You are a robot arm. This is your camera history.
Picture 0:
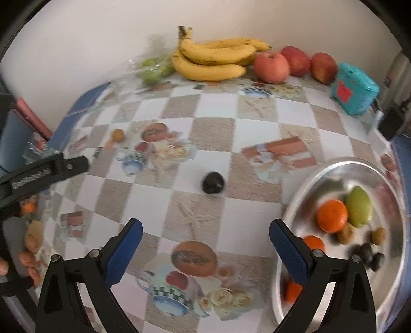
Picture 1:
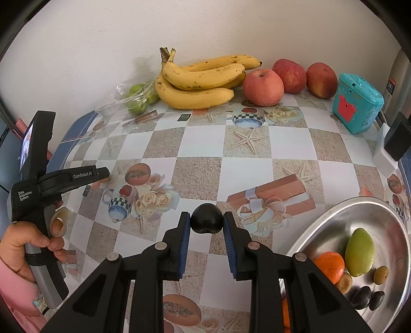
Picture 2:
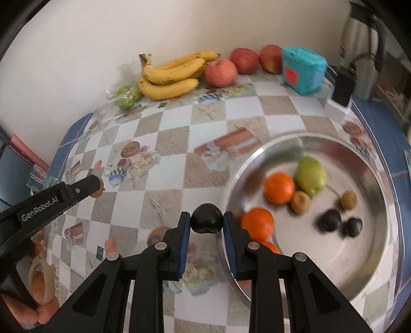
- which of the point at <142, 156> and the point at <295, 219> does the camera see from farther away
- The point at <142, 156> is the farther one.
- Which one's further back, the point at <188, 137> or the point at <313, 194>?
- The point at <188, 137> is further.
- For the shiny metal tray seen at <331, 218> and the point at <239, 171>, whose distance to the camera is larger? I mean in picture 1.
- I think the point at <239, 171>.
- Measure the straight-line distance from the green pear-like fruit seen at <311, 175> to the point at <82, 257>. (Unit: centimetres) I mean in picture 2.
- Just about 39.7 centimetres.
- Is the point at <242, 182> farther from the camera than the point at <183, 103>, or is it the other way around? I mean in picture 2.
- The point at <183, 103> sits farther back.
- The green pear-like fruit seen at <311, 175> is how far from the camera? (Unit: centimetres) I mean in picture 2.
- 14.5 centimetres.
